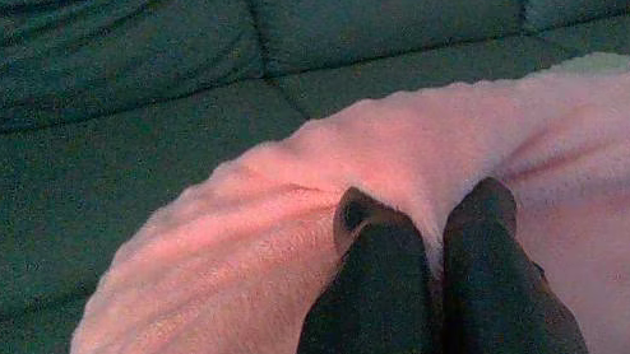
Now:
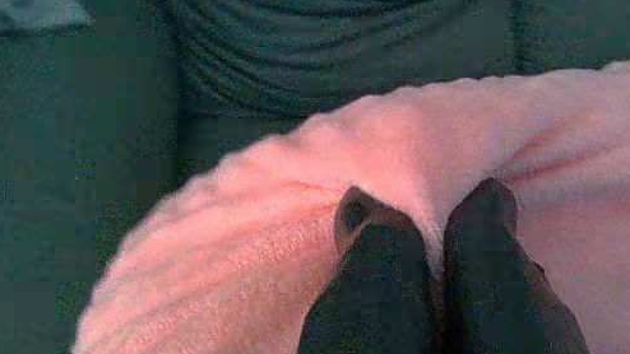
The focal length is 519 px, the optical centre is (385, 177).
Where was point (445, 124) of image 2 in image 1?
moved
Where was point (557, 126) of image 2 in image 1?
moved
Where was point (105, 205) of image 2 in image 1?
out of view
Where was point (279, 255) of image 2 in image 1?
moved
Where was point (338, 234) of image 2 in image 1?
moved
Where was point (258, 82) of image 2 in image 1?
out of view
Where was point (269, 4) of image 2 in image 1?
out of view
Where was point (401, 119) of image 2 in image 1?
moved
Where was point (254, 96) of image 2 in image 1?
out of view
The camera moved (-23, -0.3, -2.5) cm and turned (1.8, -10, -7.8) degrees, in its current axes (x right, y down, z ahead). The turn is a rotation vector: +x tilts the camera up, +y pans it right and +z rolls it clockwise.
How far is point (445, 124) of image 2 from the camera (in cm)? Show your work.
Same point in image 1: it moved, so can't triangulate
Estimated depth: about 10.2 cm
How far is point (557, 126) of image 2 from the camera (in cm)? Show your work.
Same point in image 1: it moved, so can't triangulate
Estimated depth: about 10.9 cm
